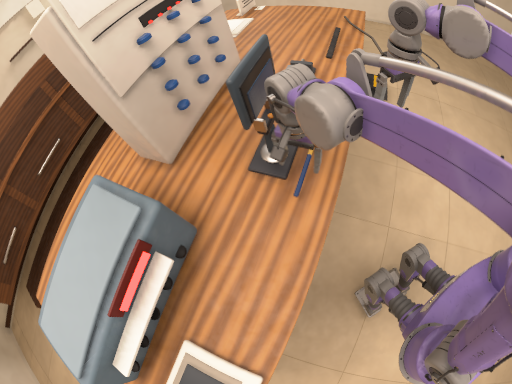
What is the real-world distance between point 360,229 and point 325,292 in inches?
16.76

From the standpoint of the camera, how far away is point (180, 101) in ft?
2.202

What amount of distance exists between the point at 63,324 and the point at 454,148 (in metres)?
0.757

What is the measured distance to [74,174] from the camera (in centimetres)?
199.4

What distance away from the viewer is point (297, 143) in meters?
0.450

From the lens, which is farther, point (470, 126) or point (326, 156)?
point (470, 126)

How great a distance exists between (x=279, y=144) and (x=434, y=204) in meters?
1.412

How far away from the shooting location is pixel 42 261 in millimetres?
1588

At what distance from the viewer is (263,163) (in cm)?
64.5

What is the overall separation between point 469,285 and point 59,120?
272.0 centimetres

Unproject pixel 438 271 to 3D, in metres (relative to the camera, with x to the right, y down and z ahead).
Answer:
(0.683, 0.298, 0.620)

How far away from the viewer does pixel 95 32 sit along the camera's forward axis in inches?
12.77

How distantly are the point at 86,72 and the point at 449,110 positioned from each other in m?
2.466

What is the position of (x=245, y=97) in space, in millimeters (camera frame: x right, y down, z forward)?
(-19, -171, 385)

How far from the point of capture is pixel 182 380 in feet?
1.346

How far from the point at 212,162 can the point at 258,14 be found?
1.228 meters

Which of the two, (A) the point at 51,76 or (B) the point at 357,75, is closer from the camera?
(B) the point at 357,75

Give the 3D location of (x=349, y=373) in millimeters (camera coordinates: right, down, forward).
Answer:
(516, 1002, 896)

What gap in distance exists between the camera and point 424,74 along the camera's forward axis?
17.1 cm

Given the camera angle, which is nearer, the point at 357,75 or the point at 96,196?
the point at 357,75

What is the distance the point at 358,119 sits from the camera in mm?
249

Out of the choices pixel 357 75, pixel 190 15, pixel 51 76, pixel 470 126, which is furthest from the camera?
pixel 470 126

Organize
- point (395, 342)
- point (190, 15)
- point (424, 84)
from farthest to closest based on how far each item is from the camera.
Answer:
point (424, 84) > point (395, 342) > point (190, 15)
